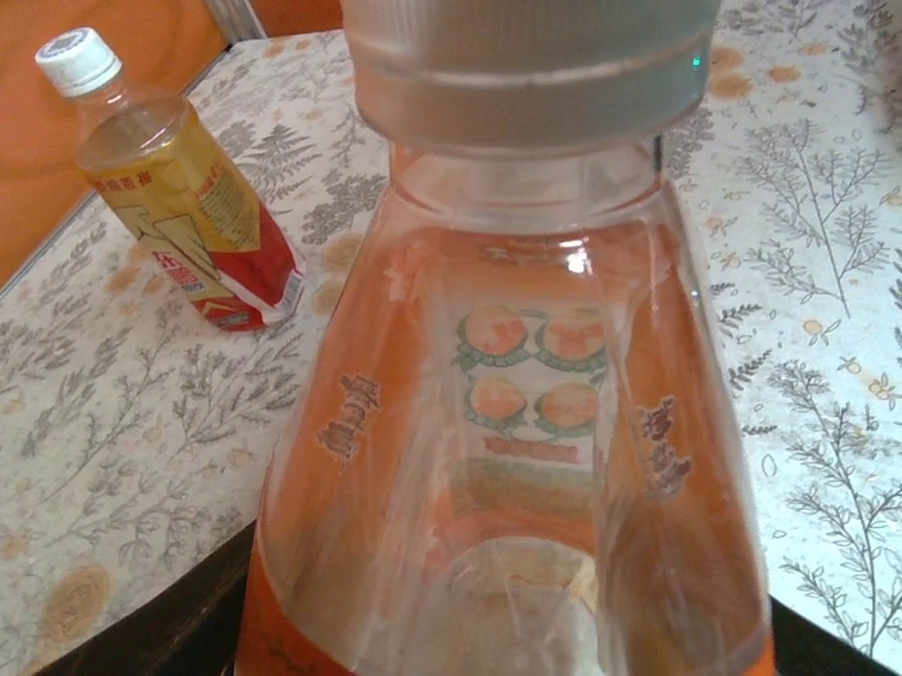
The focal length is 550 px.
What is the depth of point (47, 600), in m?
0.29
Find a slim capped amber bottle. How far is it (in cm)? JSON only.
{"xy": [182, 197], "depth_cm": 28.3}
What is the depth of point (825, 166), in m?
0.34
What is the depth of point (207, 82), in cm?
64.1
